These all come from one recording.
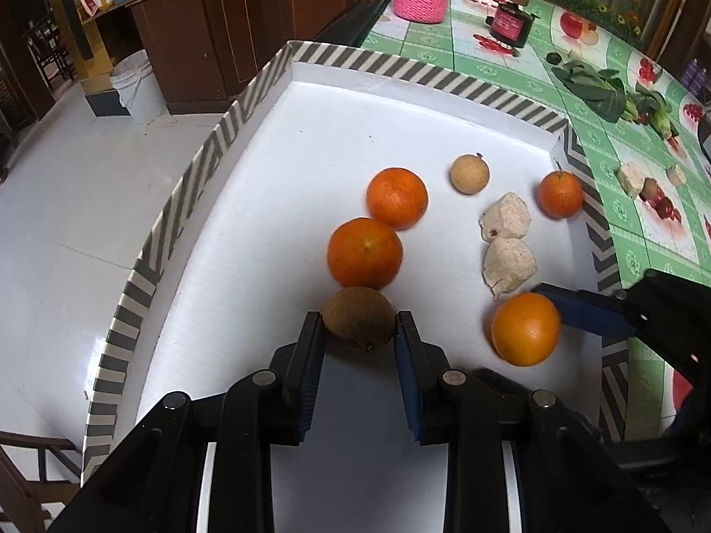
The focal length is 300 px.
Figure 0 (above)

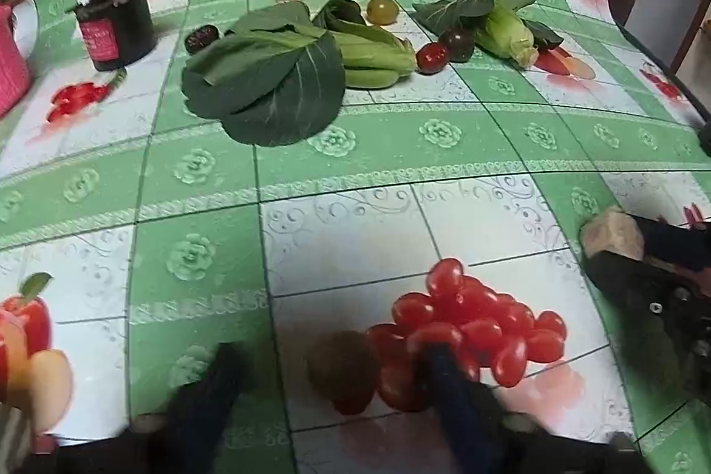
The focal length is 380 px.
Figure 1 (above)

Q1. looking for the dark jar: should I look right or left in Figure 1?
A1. left

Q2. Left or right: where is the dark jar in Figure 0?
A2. right

